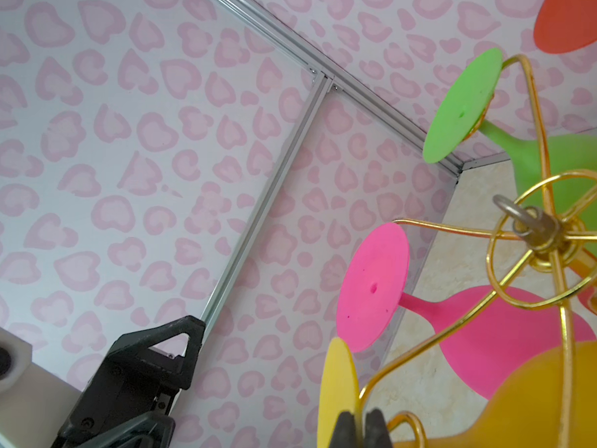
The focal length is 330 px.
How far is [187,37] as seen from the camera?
735 millimetres

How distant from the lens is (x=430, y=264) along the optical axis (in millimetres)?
730

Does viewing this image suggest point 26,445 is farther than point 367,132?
No

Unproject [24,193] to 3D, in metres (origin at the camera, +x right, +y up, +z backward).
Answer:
(-0.478, 0.048, -0.694)

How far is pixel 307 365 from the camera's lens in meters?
0.786

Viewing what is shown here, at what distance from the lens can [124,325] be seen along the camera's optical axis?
2.367ft

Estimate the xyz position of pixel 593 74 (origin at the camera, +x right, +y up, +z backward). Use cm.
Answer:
(42.0, 20.1, -41.8)

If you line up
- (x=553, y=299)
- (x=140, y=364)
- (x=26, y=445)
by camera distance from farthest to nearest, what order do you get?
(x=140, y=364) > (x=26, y=445) > (x=553, y=299)

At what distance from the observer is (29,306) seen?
0.696 metres

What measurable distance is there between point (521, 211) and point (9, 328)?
0.847 m

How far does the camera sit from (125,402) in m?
0.277

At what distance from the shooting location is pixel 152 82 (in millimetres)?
727

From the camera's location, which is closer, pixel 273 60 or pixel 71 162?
pixel 71 162

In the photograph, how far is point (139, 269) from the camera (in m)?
0.726

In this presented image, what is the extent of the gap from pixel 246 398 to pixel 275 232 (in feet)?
1.162

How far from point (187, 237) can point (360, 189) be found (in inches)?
15.75

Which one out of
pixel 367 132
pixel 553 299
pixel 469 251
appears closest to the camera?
pixel 553 299

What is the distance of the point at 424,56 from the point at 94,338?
0.798m

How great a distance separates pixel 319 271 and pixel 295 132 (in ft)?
0.988

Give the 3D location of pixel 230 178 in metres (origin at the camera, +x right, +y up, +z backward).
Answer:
(-0.138, 0.088, -0.754)

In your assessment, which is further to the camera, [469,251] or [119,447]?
[469,251]

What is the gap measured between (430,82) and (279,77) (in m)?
0.328

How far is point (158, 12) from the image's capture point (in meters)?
0.726
